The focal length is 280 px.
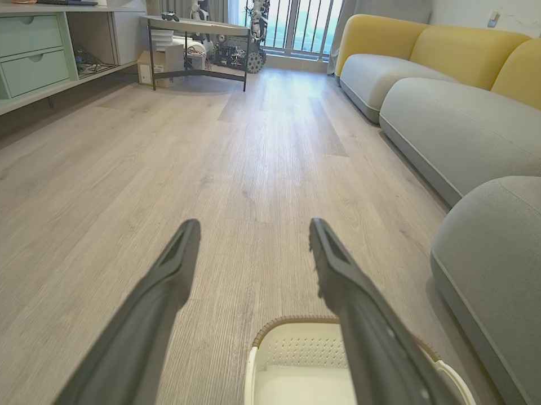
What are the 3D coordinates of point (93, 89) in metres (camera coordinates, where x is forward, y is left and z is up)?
(1.874, 1.264, 0.809)

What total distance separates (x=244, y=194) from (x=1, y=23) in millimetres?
1149

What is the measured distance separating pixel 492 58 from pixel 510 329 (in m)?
1.830

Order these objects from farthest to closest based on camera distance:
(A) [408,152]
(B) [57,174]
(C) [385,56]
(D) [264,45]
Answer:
(D) [264,45] > (C) [385,56] > (A) [408,152] > (B) [57,174]

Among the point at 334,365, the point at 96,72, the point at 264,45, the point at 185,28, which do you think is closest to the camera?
the point at 334,365

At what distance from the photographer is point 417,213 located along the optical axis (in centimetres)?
104.6

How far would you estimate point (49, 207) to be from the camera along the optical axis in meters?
0.837

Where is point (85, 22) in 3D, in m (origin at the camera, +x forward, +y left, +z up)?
(1.622, 1.169, 1.142)

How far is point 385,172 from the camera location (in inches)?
51.35

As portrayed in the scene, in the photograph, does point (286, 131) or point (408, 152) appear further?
point (286, 131)

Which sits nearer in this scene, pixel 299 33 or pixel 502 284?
pixel 502 284

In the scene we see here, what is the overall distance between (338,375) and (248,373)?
0.199 metres

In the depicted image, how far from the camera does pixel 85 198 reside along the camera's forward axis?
89.4 cm

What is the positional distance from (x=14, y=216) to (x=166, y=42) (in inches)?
67.03

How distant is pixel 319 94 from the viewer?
8.066 ft

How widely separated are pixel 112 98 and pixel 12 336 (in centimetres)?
168.3

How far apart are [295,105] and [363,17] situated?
1265 millimetres

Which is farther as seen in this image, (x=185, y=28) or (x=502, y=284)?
(x=185, y=28)

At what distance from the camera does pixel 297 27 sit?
3.426 metres

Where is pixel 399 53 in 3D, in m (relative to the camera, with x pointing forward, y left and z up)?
(2.577, -1.229, 1.423)

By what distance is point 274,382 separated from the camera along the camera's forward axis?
456mm

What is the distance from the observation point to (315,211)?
97.8 centimetres

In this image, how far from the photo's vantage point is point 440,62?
6.883 ft
